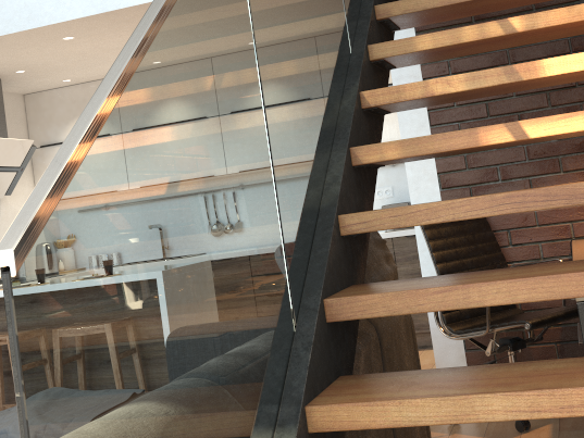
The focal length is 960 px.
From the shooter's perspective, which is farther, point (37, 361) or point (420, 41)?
point (420, 41)

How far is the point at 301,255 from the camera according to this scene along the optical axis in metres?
2.17

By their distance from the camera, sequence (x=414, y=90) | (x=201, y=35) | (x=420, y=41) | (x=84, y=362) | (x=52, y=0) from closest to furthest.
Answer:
(x=84, y=362)
(x=201, y=35)
(x=414, y=90)
(x=420, y=41)
(x=52, y=0)

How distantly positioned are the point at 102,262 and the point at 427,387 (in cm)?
88

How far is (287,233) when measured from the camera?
208 cm

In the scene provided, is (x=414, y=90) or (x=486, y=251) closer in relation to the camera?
(x=414, y=90)

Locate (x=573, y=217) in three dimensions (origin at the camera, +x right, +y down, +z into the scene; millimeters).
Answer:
(1393, -11, 4915)

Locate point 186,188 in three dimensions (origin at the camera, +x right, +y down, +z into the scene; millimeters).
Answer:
(-171, -49, 1559)

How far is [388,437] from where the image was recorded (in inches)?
123

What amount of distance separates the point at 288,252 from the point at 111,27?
4287 millimetres

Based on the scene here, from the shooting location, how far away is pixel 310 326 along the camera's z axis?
204 cm

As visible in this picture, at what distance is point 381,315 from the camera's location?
209cm

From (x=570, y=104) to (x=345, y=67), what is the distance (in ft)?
7.65

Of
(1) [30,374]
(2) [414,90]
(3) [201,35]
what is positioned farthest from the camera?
(2) [414,90]

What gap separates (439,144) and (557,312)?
6.93ft

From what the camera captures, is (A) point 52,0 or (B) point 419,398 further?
(A) point 52,0

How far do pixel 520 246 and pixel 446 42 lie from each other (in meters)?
2.20

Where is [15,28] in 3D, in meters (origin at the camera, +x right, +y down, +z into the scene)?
(-1.69, -1.16, 5.73)

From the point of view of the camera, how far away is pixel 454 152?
2.66 metres

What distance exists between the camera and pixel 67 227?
1.17 meters

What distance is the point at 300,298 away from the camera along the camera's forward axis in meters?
2.11

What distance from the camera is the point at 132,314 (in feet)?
4.30

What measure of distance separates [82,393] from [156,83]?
541mm
